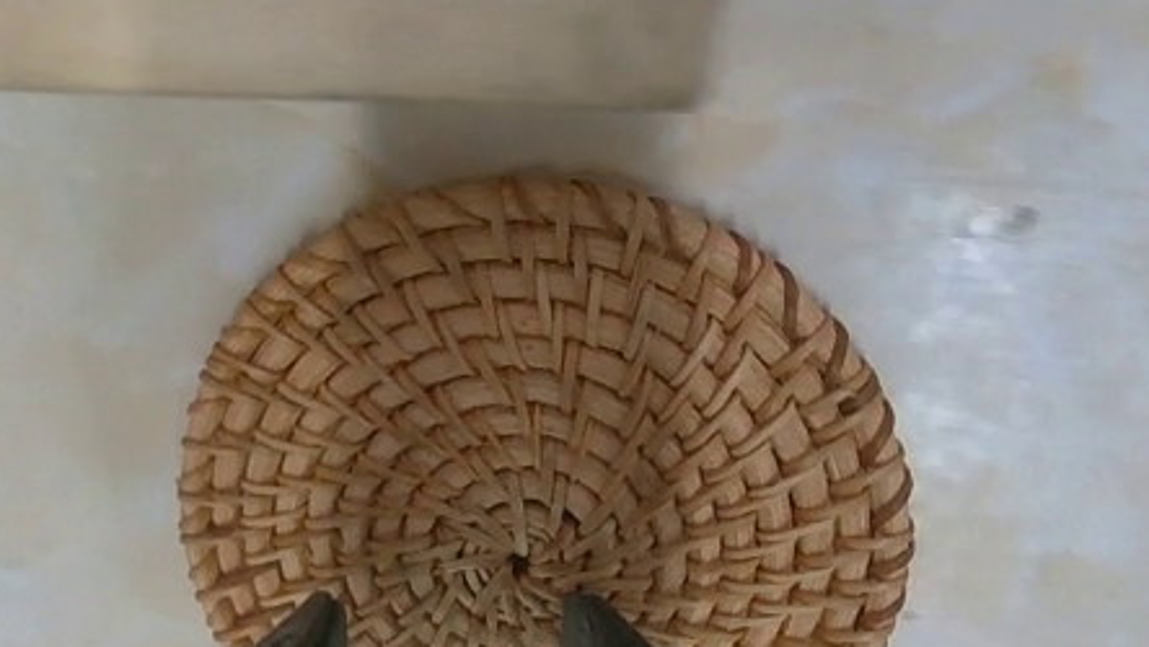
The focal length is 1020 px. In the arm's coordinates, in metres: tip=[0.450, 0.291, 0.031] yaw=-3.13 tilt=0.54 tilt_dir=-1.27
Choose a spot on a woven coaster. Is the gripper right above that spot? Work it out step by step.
Woven coaster: pixel (513, 394)
Where the gripper would land: (459, 601)
Offset right in the image ≈ 0.007 m
Offset up in the image ≈ 0.033 m
Image right, in the arm's axes = (cos(yaw), sin(yaw)) = (cos(-3.13), sin(-3.13)) = (-1.000, -0.012)
Image up, in the arm's axes = (-sin(yaw), cos(yaw)) = (0.012, -1.000)
Move = offset right × image right + offset up × image up = 0.007 × (-1.000, -0.012) + 0.033 × (0.012, -1.000) = (-0.007, -0.033) m
Target = tip + move = (0.450, 0.291) + (-0.007, -0.033) = (0.443, 0.258) m
Length of the move = √((-0.007)² + (-0.033)²) = 0.034 m
Lined up (within 0.02 m)? 0.034 ≥ 0.02, so no
